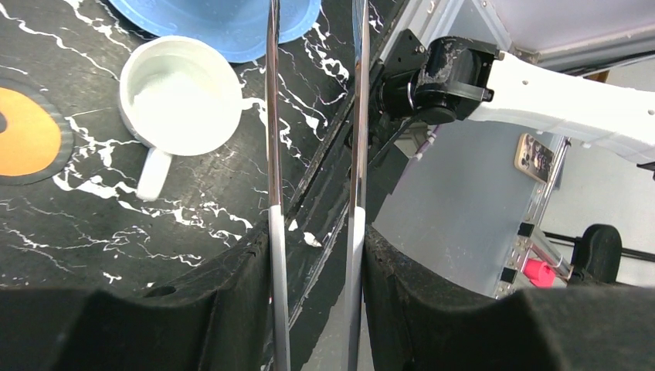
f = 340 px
- Tell which is farther away: pixel (509, 42) or pixel (583, 134).
- As for pixel (509, 42) and pixel (583, 134), the farther away is pixel (509, 42).
- Find which of pixel (218, 207) and pixel (57, 192) lies farther from the camera.
- Given pixel (218, 207) and pixel (57, 192), the farther one from the lens is pixel (218, 207).
- Give me the depth of pixel (446, 156). In centimetres, please.
- Pixel (446, 156) appears at a camera distance of 56.2 cm.
- Depth check: which is nearer the camera, pixel (96, 235) or pixel (326, 217)?
- Measured from the camera, the closer of pixel (96, 235) and pixel (326, 217) is pixel (96, 235).
- Give the 3D distance separating pixel (446, 156) and pixel (326, 217). In centimetres, please.
- The distance from pixel (446, 156) to pixel (326, 217) is 25.6 cm.
- Compute the norm of the vector from pixel (583, 134) to pixel (57, 192). In centimetres, please.
- Taking depth into account, pixel (583, 134) and pixel (57, 192) are 51.8 cm apart.
